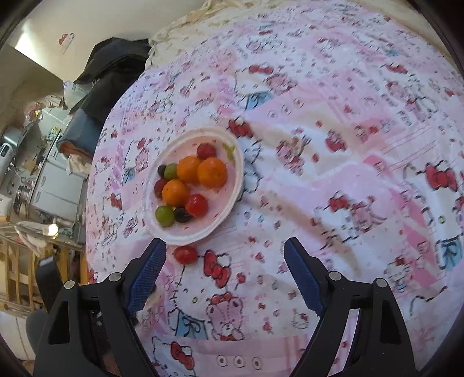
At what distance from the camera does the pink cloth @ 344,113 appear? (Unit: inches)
Looks like 7.0 in.
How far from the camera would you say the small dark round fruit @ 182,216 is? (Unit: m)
Approximately 0.259 m.
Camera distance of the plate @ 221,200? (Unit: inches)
Depth: 9.9 in.
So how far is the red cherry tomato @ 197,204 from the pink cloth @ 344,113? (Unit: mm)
It comes to 236 mm.
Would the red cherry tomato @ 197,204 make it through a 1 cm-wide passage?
nope
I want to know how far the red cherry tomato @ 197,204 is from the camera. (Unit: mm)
246 mm.
